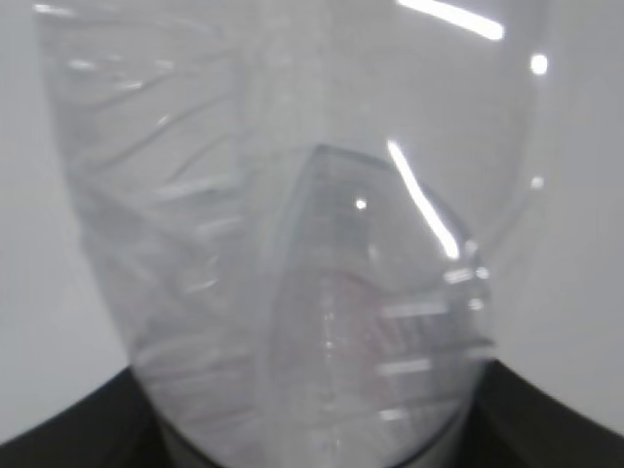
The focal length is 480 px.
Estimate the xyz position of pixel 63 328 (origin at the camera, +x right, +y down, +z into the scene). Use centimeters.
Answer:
(-17.0, 7.6, 32.8)

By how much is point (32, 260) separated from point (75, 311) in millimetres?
44

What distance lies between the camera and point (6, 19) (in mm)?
310

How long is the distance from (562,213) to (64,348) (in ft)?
1.142

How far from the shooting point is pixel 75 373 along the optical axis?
0.331m

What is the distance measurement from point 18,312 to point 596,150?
1.315ft

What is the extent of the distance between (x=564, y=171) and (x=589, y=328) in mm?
104

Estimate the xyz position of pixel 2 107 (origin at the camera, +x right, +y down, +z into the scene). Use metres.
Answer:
(-0.201, -0.070, 0.311)

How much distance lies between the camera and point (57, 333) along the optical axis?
1.074ft

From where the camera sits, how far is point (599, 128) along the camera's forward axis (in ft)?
1.053

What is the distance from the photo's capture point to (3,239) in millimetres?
314

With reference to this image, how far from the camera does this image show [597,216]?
0.313m

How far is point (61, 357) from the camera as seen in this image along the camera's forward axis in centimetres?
32.8

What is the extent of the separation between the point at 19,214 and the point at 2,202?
0.014 meters

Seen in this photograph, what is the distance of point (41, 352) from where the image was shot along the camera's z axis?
1.067ft

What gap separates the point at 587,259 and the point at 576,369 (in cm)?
7.0

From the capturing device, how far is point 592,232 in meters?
0.311

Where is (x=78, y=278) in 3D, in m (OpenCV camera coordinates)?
(-0.161, 0.042, 0.329)
